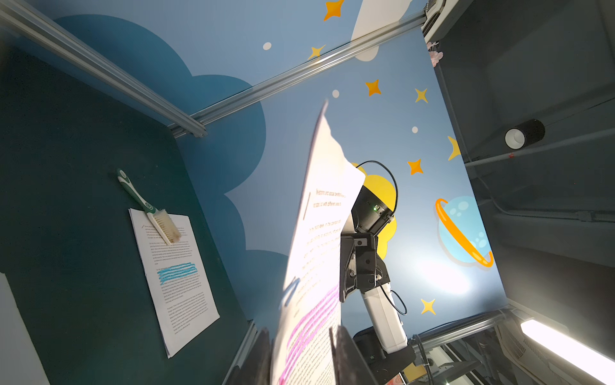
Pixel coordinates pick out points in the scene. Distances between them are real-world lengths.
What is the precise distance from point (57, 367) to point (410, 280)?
2.904ft

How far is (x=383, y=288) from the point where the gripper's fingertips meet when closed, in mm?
332

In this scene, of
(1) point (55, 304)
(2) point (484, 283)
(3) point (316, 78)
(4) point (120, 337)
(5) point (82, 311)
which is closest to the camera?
(1) point (55, 304)

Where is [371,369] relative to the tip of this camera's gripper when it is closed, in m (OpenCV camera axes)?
(0.143, 0.260, 0.353)

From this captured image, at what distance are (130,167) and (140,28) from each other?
262mm

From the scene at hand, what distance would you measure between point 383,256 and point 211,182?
67.5 cm

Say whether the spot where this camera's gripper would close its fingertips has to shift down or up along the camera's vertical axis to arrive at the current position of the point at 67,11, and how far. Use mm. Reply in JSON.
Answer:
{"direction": "up", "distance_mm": 348}

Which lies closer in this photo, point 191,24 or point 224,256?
point 191,24

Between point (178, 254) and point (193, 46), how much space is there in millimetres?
464

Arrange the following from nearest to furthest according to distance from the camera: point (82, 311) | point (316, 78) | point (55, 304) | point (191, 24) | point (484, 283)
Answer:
point (55, 304), point (82, 311), point (191, 24), point (316, 78), point (484, 283)

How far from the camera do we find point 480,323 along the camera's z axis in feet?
2.535

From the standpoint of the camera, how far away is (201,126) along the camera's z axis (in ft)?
2.435

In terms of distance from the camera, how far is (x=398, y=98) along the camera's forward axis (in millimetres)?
751

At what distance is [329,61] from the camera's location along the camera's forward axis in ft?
2.369

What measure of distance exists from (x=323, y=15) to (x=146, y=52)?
0.428 m

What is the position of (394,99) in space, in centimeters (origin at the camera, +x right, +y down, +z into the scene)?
(31.7, -35.8, 75.1)

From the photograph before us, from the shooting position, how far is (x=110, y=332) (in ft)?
1.106

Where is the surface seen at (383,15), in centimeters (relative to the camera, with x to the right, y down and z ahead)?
(23.9, -54.4, 64.6)

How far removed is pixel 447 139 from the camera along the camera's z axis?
75.9cm

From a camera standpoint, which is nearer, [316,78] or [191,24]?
[191,24]

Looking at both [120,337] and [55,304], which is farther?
[120,337]

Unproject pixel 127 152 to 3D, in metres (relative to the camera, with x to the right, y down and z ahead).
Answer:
(-0.410, -0.125, 0.501)

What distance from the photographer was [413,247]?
2.589ft

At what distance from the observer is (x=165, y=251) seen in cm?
51.2

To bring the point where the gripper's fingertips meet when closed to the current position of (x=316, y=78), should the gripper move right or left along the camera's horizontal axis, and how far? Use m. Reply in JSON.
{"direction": "right", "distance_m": 0.046}

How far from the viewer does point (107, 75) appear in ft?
1.359

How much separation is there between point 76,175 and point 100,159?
0.220 feet
